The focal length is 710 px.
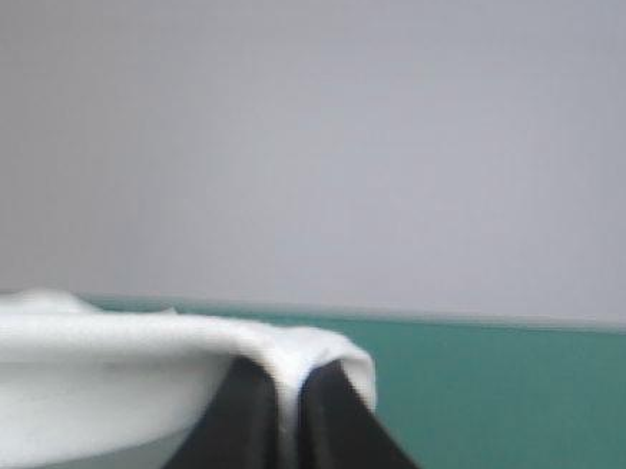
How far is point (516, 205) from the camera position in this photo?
63.1 cm

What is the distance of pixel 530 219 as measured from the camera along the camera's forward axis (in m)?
0.623

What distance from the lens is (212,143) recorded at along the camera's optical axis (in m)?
0.653

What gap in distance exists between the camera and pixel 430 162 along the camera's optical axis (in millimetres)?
657

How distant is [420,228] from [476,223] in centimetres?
4.9

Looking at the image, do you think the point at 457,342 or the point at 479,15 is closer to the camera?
the point at 457,342

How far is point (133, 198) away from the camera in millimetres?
604

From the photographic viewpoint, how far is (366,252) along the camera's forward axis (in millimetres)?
585

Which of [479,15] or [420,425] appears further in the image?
[479,15]

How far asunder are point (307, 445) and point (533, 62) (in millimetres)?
735

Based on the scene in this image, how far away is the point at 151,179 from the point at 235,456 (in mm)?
557

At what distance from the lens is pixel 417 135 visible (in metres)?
0.679

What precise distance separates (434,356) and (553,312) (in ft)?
0.355

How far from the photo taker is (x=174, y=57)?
2.375 feet

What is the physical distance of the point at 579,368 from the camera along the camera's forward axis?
1.737ft

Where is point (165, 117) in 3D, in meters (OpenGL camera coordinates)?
(-0.141, 0.112, -0.669)

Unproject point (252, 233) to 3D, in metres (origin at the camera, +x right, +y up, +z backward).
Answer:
(-0.050, 0.001, -0.590)

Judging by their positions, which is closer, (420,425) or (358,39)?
(420,425)

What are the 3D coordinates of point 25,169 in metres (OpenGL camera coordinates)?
(-0.255, 0.058, -0.614)

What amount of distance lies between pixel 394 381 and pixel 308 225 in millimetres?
155

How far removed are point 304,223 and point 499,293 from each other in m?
0.166
